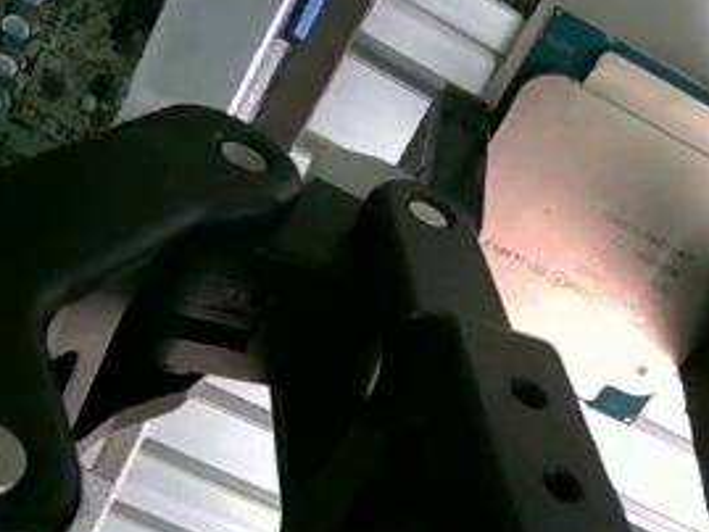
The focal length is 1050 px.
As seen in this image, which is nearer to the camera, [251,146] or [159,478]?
[251,146]

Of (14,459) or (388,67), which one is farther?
(388,67)

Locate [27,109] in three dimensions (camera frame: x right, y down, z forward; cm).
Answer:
(-10.4, -5.0, 35.3)

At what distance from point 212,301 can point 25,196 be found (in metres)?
0.02

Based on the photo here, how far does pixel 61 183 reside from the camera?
0.10 meters

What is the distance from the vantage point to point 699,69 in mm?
327

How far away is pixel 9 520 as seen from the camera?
0.07m

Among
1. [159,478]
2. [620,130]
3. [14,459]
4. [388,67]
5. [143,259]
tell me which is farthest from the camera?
[159,478]

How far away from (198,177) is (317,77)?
234mm

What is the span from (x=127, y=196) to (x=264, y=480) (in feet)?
1.18

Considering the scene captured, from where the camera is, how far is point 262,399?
16.87 inches

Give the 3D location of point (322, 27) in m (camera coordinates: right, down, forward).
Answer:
(-0.009, -0.073, 0.325)

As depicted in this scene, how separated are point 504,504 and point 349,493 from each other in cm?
2.4

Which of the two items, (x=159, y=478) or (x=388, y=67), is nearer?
(x=388, y=67)

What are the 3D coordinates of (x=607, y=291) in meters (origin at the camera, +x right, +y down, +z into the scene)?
(0.036, 0.004, 0.146)

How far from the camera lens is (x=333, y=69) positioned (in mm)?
334

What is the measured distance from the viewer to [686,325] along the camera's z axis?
14.8 centimetres

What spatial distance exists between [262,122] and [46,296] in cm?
26.4

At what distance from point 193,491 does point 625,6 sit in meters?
0.27

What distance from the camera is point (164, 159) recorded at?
10.8 cm

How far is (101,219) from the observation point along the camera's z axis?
0.316ft

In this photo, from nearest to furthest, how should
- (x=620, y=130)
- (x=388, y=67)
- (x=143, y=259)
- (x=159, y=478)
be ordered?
(x=143, y=259) → (x=620, y=130) → (x=388, y=67) → (x=159, y=478)

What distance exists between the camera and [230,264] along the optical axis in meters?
0.11
